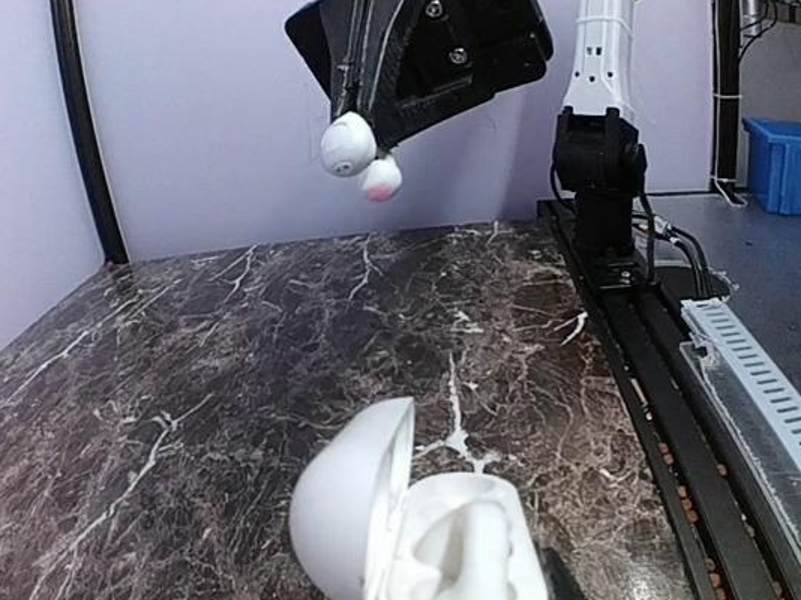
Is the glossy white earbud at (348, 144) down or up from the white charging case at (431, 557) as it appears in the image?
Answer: up
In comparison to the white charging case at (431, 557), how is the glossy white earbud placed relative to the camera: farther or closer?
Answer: farther
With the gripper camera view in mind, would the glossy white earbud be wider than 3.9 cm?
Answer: nope
